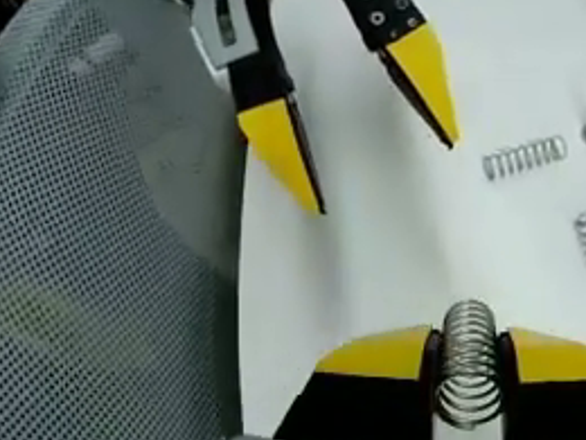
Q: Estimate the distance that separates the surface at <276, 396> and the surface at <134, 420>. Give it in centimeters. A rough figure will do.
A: 8 cm.
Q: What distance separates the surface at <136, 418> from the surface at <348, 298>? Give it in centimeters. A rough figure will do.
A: 14 cm.
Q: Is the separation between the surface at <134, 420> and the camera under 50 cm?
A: Yes.
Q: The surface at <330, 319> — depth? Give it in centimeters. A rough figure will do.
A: 27 cm.
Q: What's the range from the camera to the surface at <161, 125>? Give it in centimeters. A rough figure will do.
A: 31 cm.
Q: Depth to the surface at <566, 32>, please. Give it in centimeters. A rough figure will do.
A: 30 cm.
